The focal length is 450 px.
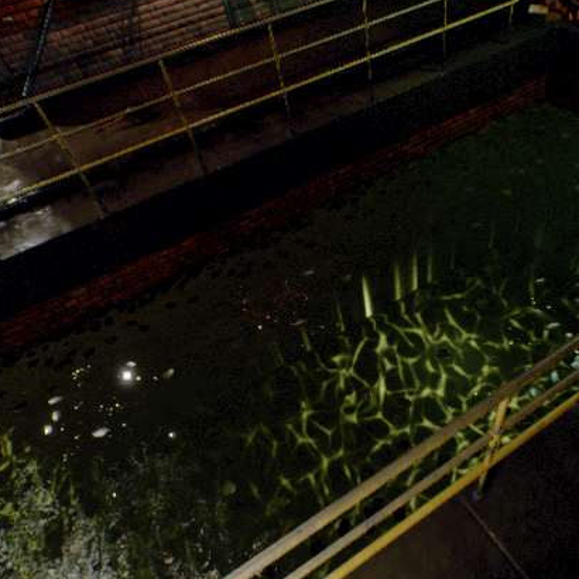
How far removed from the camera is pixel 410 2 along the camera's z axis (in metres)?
7.81

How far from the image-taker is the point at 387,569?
242cm

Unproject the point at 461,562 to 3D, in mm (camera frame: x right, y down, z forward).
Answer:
(979, 1559, 2348)

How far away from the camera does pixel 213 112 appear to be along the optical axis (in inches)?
267

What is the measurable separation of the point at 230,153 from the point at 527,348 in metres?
6.83

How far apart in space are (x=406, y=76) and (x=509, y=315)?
5.39 m

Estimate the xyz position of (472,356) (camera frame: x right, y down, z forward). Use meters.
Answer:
(3.82, 1.41, 8.83)

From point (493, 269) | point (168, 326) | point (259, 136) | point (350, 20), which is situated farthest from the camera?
point (493, 269)

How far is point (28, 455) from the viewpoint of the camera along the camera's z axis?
5.06 metres

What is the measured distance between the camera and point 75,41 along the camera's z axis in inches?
261

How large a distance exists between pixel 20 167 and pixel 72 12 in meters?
2.07

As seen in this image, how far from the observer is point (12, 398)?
260 inches

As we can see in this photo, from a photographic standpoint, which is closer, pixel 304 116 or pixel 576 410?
pixel 576 410

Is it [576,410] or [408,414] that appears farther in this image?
[408,414]

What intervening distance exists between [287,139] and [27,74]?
3.46m

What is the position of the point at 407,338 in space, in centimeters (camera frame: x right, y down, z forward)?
(251, 104, 914)

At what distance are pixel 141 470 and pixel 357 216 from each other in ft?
19.2

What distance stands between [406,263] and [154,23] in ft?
18.1

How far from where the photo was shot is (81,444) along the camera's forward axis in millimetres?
7671

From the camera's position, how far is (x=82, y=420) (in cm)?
739

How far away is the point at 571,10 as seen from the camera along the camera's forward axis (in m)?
7.15

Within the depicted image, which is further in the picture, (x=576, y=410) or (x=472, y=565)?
(x=576, y=410)

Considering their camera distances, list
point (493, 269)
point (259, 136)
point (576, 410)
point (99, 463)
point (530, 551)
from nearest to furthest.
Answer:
point (530, 551), point (576, 410), point (259, 136), point (99, 463), point (493, 269)
